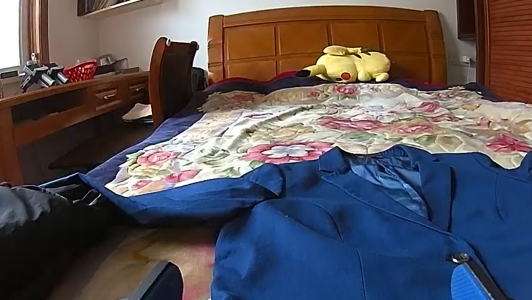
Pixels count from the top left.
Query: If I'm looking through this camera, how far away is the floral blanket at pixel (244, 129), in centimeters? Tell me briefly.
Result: The floral blanket at pixel (244, 129) sits 87.8cm from the camera.
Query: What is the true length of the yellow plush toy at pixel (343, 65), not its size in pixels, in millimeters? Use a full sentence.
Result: Physically, the yellow plush toy at pixel (343, 65) is about 375mm in length.
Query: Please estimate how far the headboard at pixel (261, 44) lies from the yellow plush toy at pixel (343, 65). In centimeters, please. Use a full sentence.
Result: The vector from the headboard at pixel (261, 44) to the yellow plush toy at pixel (343, 65) has a length of 51.3cm.
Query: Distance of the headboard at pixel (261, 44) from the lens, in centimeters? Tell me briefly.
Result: The headboard at pixel (261, 44) sits 173.1cm from the camera.
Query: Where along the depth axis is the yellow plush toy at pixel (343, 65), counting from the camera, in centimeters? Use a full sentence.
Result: In this image, the depth of the yellow plush toy at pixel (343, 65) is roughly 157.1cm.
